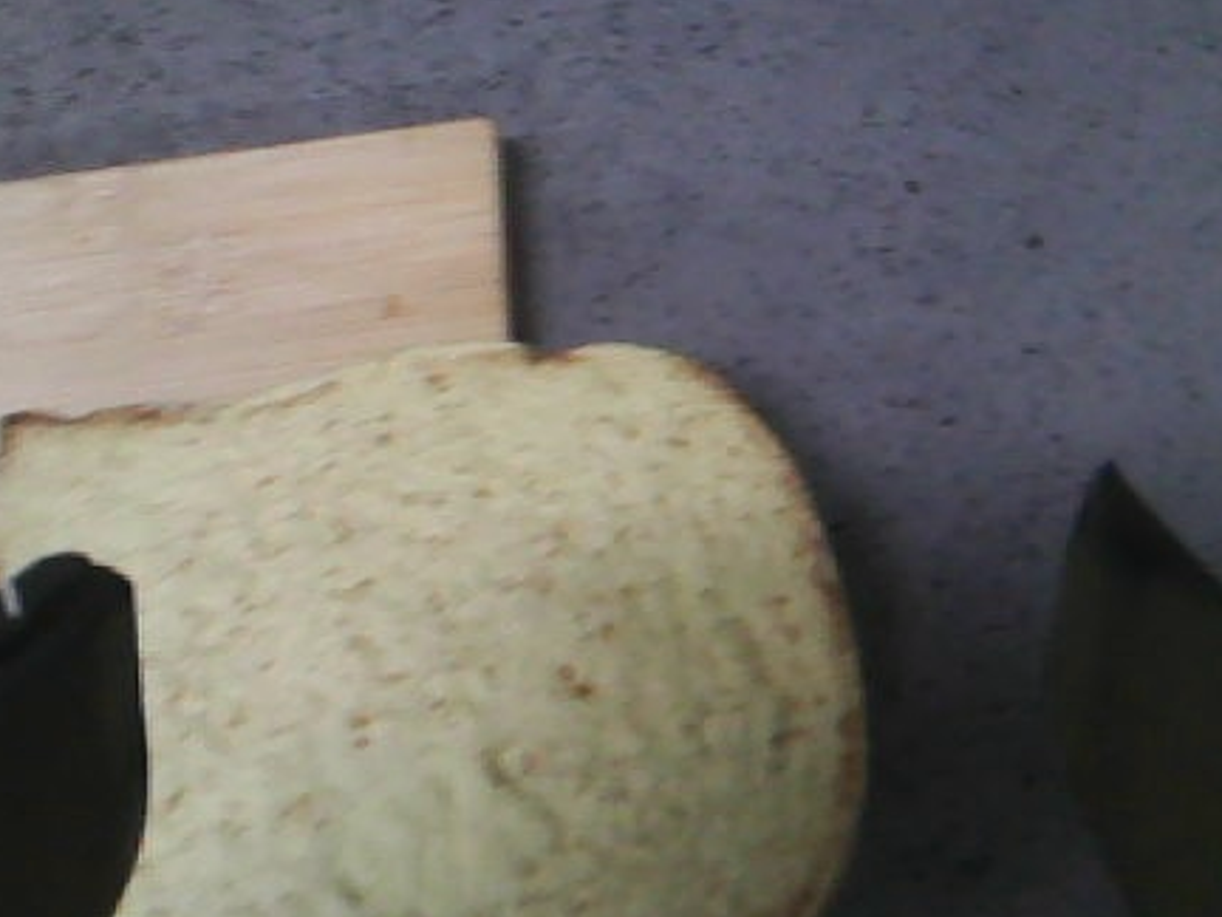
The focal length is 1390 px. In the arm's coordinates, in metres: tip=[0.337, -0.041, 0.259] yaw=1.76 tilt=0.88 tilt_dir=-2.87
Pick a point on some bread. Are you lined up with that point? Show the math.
Bread: at (487, 666)
Where the gripper would land if it went straight down: (677, 833)
Gap right in the picture ≈ -0.030 m
Gap up in the picture ≈ 0.027 m
Picture right, in the arm's axes = (cos(yaw), sin(yaw)) = (cos(1.76), sin(1.76)) = (-0.188, 0.982)
Picture up, in the arm's axes = (-sin(yaw), cos(yaw)) = (-0.982, -0.188)
Move = gap right · picture right + gap up · picture up = -0.030 · (-0.188, 0.982) + 0.027 · (-0.982, -0.188) = (-0.021, -0.035) m
New position = tip + move = (0.337, -0.041) + (-0.021, -0.035) = (0.316, -0.076) m
Distance to move = √((-0.021)² + (-0.035)²) = 0.041 m
Lined up (within 0.02 m)? 0.041 ≥ 0.02, so no
